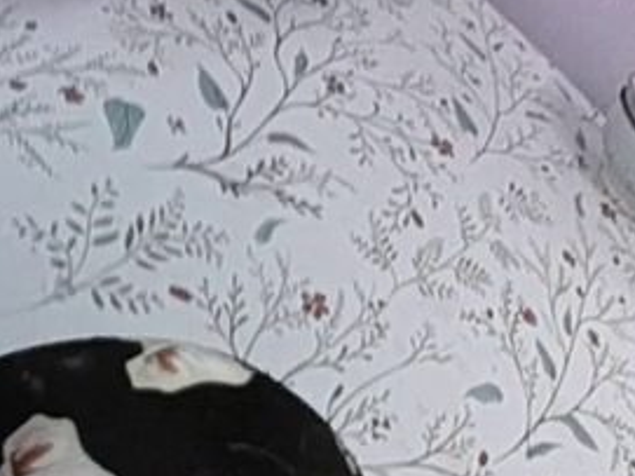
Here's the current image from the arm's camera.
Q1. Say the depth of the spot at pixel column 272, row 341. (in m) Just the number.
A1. 0.308

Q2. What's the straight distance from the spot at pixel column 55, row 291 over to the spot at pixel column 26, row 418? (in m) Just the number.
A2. 0.201

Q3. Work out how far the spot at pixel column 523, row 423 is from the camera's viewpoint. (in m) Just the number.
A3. 0.365

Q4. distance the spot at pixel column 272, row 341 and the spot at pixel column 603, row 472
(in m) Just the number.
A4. 0.194

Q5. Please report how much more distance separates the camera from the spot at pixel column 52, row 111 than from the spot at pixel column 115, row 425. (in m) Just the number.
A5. 0.246

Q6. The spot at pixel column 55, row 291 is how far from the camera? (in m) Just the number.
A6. 0.267

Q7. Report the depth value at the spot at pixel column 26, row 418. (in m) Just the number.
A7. 0.076

